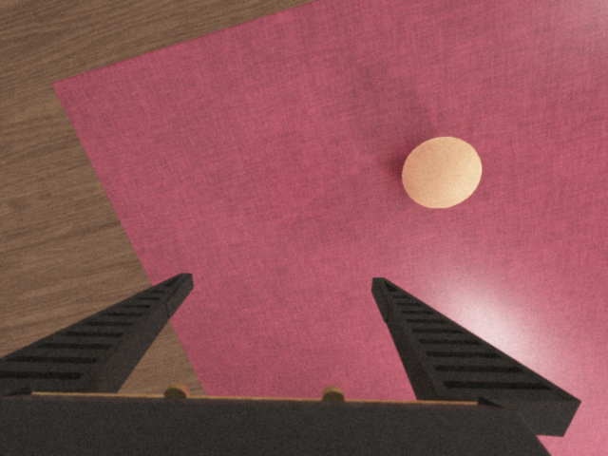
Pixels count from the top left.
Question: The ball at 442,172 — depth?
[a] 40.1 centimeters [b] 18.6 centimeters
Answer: [b]

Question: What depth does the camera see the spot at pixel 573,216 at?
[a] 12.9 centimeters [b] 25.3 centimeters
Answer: [b]

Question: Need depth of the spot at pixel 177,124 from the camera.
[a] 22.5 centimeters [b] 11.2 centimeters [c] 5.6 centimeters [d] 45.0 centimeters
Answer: [a]

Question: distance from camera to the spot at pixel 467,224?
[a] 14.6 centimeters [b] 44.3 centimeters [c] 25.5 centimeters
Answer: [c]

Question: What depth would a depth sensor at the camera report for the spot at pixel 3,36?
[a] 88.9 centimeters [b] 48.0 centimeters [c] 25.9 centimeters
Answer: [a]

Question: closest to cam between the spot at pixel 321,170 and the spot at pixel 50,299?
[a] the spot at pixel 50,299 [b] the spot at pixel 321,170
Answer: [b]

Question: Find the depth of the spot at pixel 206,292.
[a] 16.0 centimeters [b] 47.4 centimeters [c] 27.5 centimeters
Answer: [c]

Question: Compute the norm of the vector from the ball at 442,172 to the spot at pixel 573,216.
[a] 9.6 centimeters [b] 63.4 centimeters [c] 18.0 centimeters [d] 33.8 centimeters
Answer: [c]

